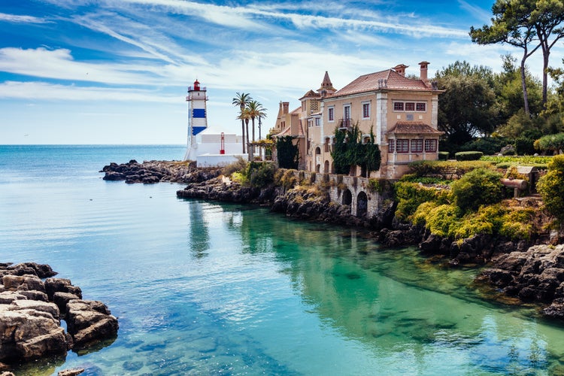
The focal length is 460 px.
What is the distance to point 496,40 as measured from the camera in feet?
179

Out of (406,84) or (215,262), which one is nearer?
(215,262)

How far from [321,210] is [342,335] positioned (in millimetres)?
30166

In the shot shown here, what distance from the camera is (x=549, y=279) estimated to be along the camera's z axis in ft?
85.4

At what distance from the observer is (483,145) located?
53.6m

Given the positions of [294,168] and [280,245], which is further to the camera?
[294,168]

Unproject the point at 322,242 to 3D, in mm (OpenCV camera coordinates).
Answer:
(3743, 5073, 43000)

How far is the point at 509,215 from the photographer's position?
33.9 meters

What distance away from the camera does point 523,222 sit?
32.9 m

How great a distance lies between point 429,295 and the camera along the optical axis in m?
28.5

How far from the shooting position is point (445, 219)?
37.2m

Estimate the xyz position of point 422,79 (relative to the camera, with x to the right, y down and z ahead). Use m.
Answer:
(15.48, -11.99, 51.00)

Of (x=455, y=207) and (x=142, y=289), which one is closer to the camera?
(x=142, y=289)

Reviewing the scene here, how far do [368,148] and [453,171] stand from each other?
9732 mm

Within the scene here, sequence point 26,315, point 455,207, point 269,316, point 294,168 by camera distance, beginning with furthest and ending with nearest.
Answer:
1. point 294,168
2. point 455,207
3. point 269,316
4. point 26,315

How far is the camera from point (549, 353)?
69.0 ft

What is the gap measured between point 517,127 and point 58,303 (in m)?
49.5

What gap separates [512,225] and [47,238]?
140 ft

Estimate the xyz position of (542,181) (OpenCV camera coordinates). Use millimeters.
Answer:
(18447, -453, 32719)

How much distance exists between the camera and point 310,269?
35281 mm

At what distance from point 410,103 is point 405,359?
3379 centimetres

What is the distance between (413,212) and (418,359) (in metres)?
23.0

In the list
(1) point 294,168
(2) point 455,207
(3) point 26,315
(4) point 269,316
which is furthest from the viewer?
(1) point 294,168
